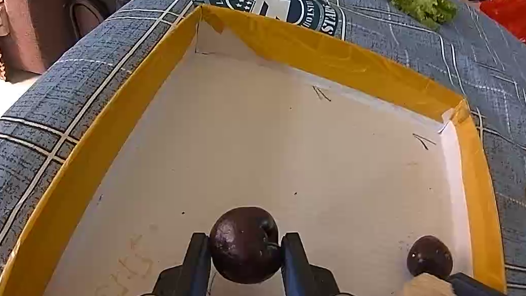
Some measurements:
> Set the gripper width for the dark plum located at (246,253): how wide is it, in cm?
2.5 cm
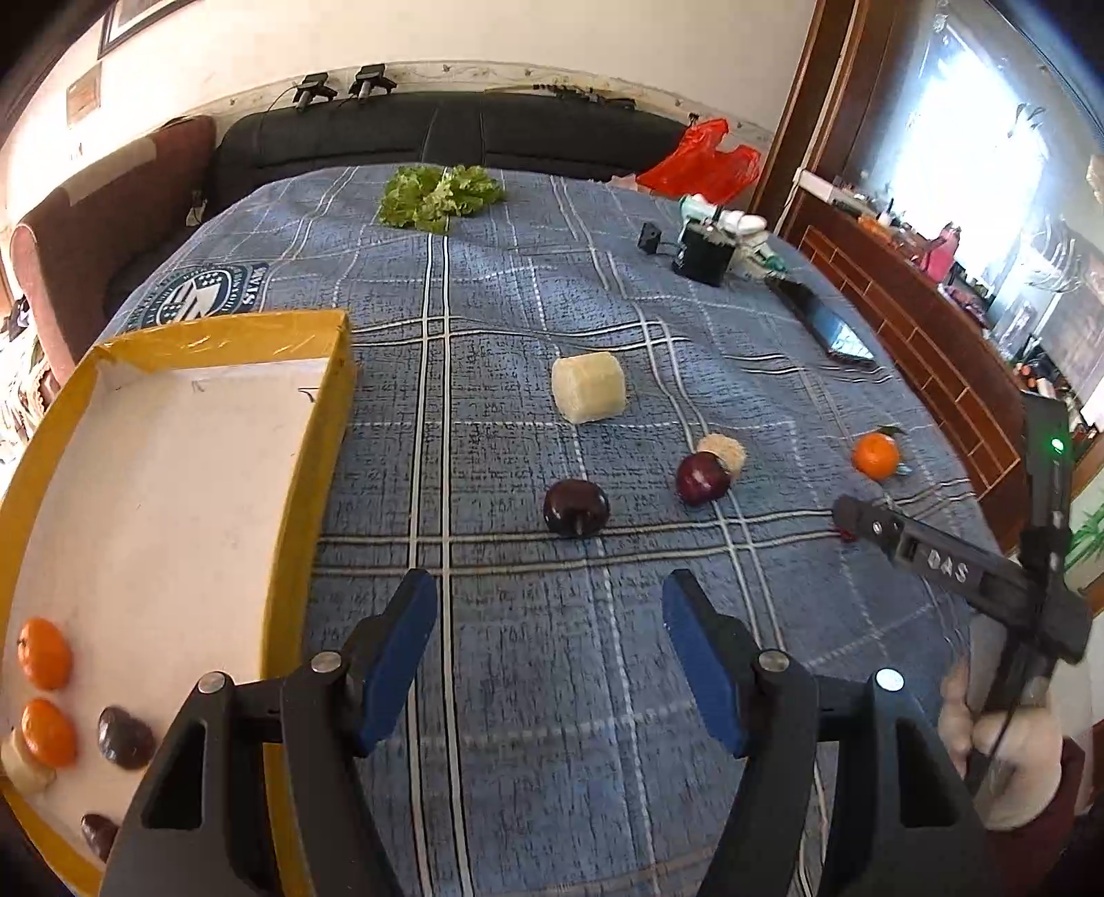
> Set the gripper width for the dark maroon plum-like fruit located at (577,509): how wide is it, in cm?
2.9 cm
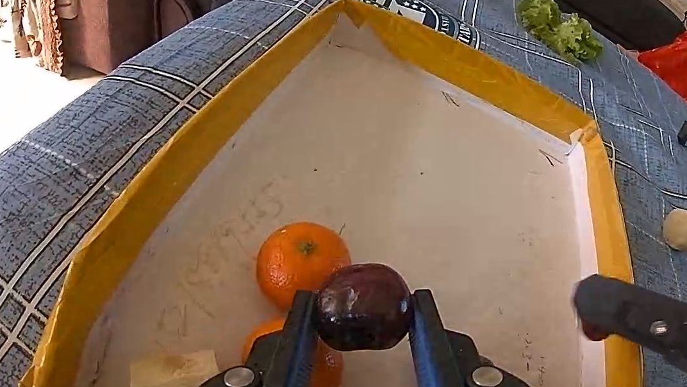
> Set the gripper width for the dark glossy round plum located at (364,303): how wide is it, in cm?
2.7 cm
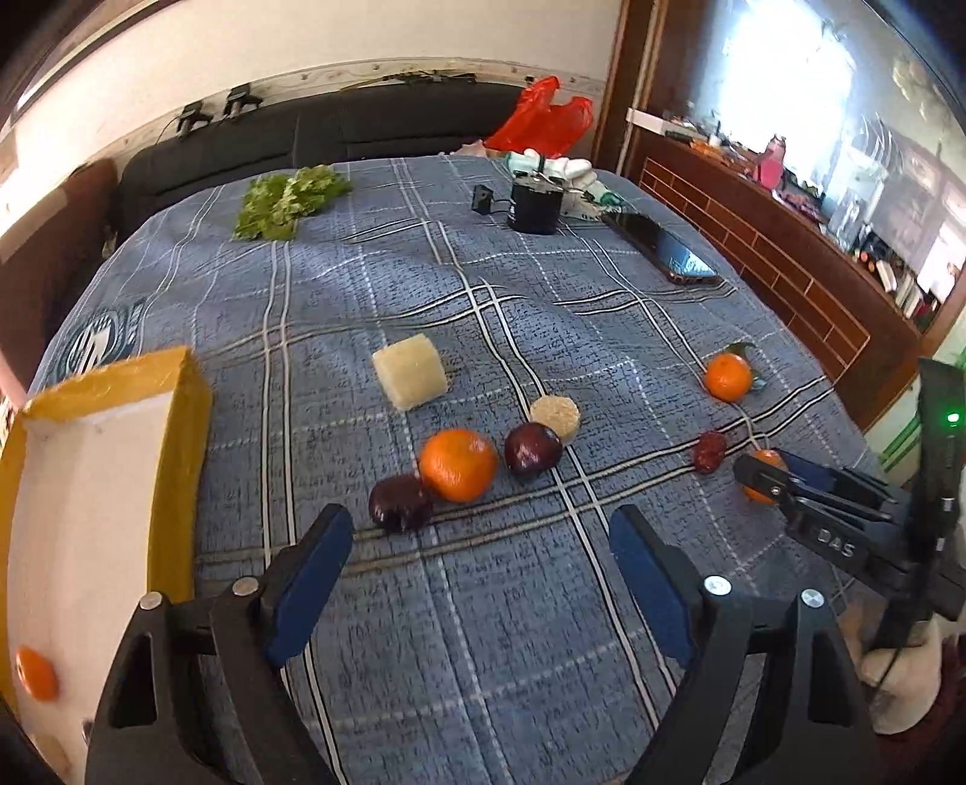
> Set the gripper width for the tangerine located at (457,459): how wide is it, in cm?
3.5 cm
